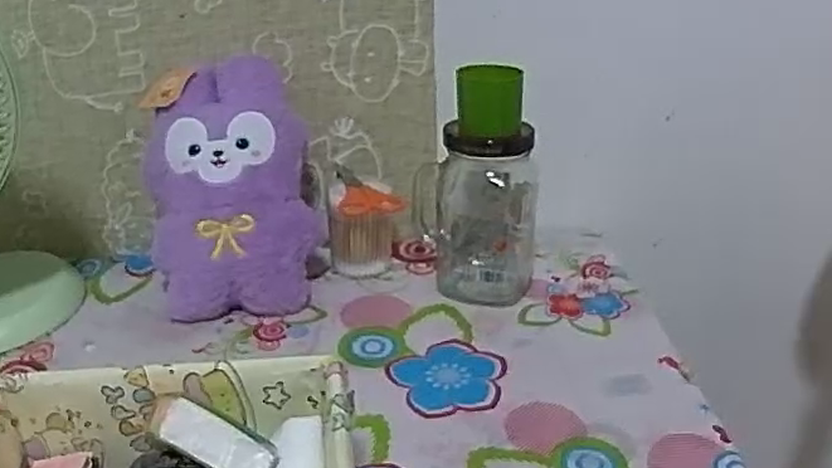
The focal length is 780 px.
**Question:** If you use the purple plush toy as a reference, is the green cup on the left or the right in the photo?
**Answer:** Right.

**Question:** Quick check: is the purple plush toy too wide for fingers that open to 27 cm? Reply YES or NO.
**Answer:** NO.

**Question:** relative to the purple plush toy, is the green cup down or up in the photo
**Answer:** Up.

